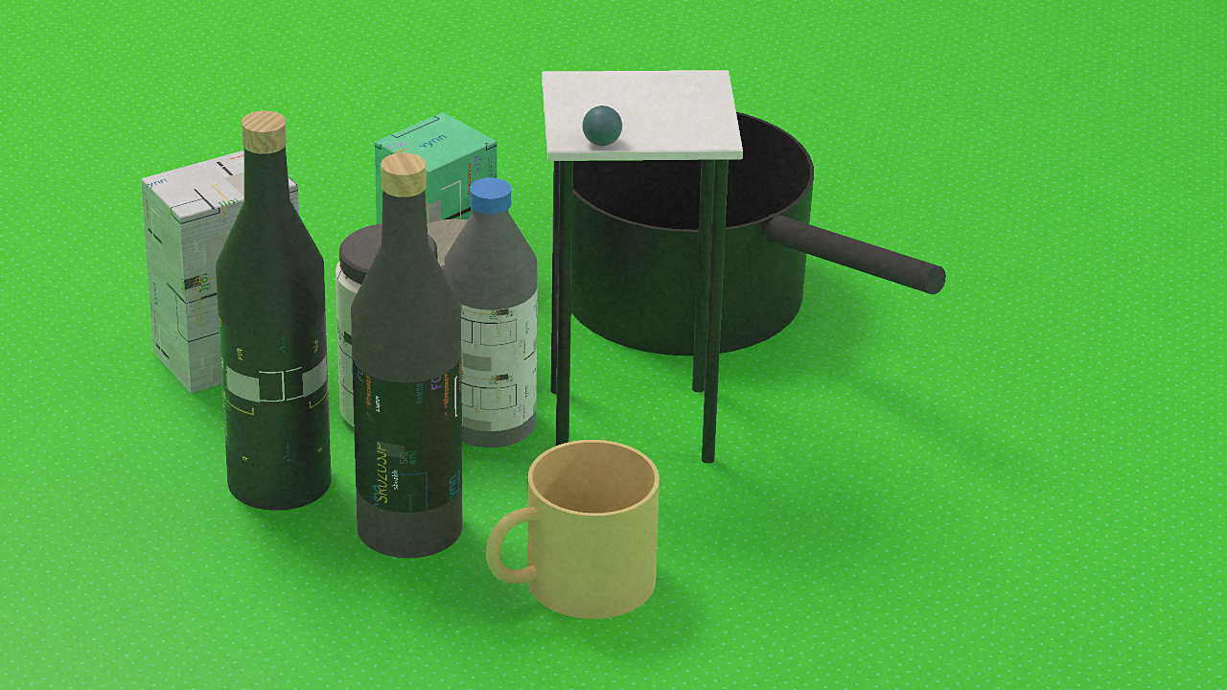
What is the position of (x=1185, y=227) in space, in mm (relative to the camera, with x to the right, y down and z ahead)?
(479, -98, 2700)

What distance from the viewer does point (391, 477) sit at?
7.399 feet

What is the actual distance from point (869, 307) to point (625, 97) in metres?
0.372

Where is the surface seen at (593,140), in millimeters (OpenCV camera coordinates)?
(-14, -142, 2234)

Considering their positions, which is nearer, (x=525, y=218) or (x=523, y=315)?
(x=523, y=315)

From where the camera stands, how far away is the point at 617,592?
7.317 ft

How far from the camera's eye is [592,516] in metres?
2.190

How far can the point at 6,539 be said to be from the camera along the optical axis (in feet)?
7.550

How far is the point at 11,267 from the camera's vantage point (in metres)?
2.609

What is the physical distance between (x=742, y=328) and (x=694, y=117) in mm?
282

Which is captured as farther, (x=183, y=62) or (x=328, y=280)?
(x=183, y=62)

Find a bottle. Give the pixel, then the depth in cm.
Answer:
(272,336), 225.5 cm

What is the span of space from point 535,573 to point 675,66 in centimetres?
80.3

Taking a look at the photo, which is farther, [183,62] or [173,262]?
[183,62]

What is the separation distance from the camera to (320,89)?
287.1cm

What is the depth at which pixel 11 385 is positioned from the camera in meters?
2.466

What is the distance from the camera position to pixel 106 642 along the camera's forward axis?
220.5 cm

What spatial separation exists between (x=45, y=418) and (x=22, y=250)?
24.7cm
